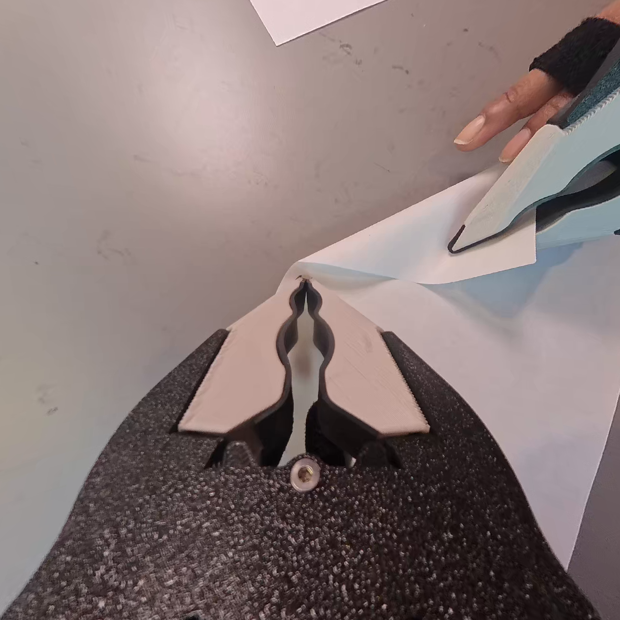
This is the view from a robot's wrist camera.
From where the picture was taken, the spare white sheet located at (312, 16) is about 169 millimetres away.
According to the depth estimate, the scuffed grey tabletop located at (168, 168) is 154 millimetres from the camera.
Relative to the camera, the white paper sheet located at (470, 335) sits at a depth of 158 millimetres.
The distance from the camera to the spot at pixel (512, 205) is 128 millimetres.
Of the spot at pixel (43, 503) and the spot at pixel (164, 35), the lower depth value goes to the spot at pixel (43, 503).
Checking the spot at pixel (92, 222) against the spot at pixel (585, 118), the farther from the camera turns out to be the spot at pixel (92, 222).
